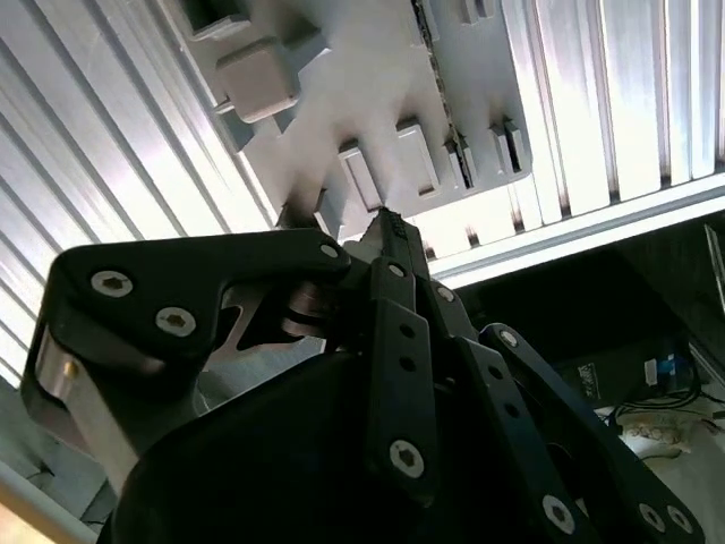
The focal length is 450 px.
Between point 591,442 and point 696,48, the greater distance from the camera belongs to point 696,48.
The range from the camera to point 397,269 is 126 millimetres.
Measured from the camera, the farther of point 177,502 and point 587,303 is point 587,303.
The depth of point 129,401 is 72 millimetres.
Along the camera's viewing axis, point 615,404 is 1148 millimetres out.
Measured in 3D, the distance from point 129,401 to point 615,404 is 1322 millimetres.
